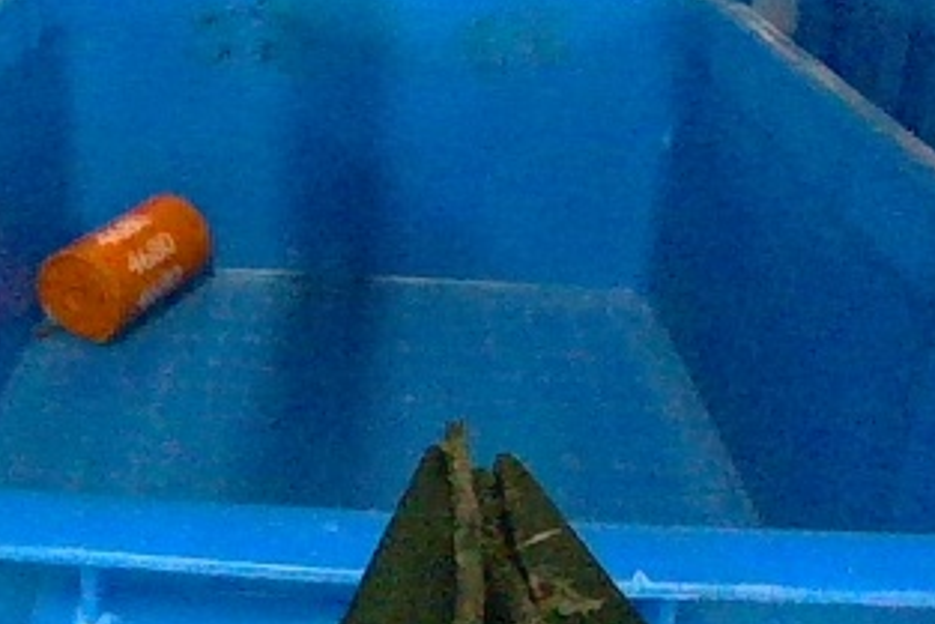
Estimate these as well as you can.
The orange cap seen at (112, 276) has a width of 4.2 centimetres.
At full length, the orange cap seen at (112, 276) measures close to 9.0 centimetres.
